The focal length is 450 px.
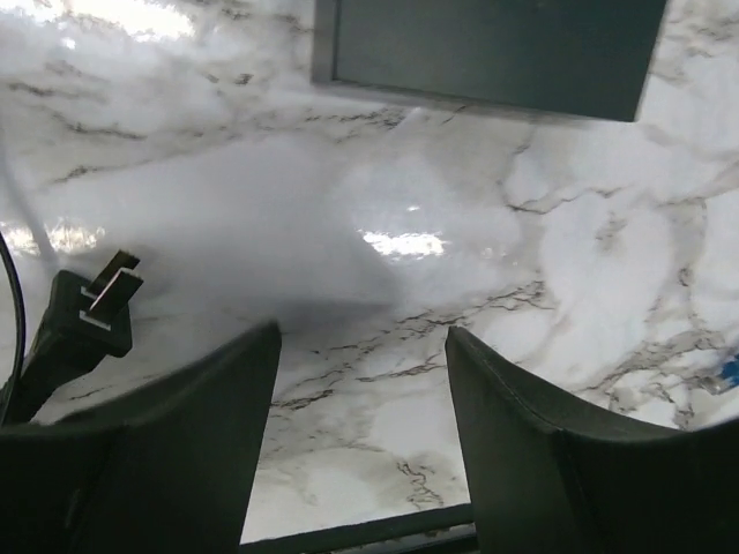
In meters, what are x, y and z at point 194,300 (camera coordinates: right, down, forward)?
(-0.055, 0.006, 0.140)

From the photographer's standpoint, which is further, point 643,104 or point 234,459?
point 643,104

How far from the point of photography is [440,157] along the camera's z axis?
0.496 feet

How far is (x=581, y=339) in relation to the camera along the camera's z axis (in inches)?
8.19

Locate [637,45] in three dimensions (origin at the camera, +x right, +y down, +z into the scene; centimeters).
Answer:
(7.9, -7.1, 13.4)

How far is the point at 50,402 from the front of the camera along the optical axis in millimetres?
136

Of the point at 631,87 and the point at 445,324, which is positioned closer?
the point at 631,87

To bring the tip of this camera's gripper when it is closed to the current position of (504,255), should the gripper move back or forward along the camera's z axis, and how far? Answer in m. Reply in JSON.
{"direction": "forward", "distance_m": 0.026}

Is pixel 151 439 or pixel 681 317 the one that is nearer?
pixel 151 439

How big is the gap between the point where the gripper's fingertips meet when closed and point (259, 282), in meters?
0.036

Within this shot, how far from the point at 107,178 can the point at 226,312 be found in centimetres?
5.1

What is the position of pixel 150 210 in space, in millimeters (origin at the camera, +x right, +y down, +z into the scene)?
(-63, -20, 127)

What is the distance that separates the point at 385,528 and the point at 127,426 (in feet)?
0.569

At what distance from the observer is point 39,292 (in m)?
0.124

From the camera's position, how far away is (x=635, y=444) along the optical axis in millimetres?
44

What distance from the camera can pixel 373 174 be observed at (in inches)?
5.72

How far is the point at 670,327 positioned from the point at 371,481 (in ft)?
0.551

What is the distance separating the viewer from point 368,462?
190 millimetres

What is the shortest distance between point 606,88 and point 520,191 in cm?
4.3

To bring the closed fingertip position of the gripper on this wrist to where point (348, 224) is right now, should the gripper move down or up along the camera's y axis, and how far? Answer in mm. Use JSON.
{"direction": "up", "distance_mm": 38}

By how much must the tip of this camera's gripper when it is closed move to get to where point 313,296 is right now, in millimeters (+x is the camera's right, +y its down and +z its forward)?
(-14, -14, 4)

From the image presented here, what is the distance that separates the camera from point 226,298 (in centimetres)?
14.3

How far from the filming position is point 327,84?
0.131m

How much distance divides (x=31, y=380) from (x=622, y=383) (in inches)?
9.70

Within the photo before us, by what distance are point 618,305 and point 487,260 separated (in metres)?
0.080

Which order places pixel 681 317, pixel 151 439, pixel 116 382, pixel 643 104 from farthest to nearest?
1. pixel 681 317
2. pixel 643 104
3. pixel 116 382
4. pixel 151 439

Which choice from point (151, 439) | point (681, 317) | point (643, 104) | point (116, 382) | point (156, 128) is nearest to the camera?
point (151, 439)
